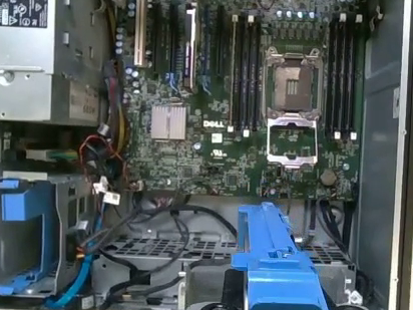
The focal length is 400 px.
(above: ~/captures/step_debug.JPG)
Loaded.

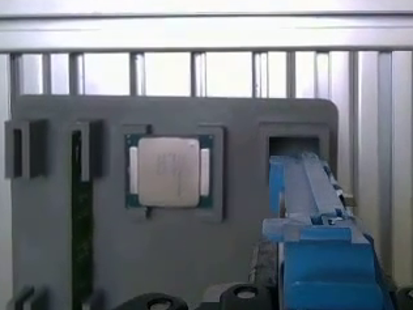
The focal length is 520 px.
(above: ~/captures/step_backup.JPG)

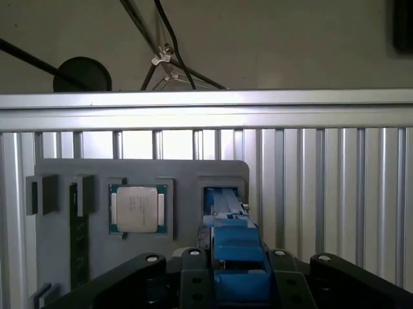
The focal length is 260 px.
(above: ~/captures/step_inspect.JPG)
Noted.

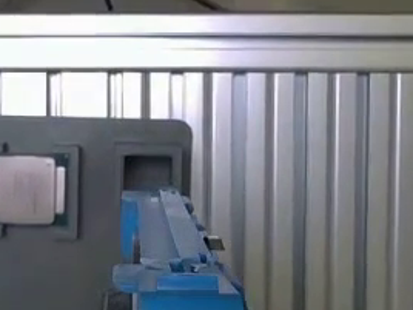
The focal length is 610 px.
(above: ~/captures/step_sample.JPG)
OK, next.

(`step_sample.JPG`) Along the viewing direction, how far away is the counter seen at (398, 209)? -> Approximately 419 mm
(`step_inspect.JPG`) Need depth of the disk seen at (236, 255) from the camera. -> Approximately 108 mm
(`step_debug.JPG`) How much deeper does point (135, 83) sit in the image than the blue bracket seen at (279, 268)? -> Approximately 406 mm
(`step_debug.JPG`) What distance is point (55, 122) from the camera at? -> Approximately 400 mm
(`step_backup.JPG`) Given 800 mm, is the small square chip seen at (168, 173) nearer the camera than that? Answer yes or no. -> Yes
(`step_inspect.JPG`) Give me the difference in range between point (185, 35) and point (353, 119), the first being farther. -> Approximately 799 mm
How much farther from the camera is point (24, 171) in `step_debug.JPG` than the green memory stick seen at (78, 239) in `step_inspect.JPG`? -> 194 mm
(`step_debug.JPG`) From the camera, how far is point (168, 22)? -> Approximately 524 mm
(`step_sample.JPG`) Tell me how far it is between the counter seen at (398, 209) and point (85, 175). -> Approximately 204 mm
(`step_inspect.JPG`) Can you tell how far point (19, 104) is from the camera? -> Approximately 250 mm
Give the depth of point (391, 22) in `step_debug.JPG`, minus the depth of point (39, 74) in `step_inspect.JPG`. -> -657 mm
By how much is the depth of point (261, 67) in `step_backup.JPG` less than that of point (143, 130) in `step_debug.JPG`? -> 204 mm
